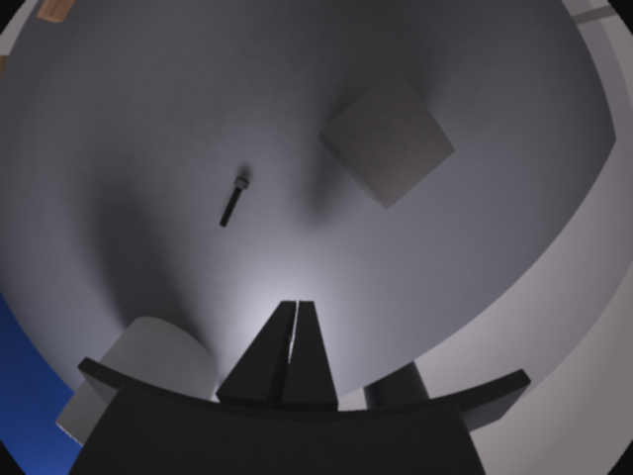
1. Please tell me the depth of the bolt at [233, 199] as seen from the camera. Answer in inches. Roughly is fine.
~4 inches
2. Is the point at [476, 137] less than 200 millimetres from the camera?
Yes
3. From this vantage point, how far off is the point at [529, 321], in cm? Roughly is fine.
~139 centimetres
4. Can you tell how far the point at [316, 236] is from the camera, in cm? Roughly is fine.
~12 centimetres
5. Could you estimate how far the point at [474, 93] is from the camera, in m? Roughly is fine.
~0.09 metres
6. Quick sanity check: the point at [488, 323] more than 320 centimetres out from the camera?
No
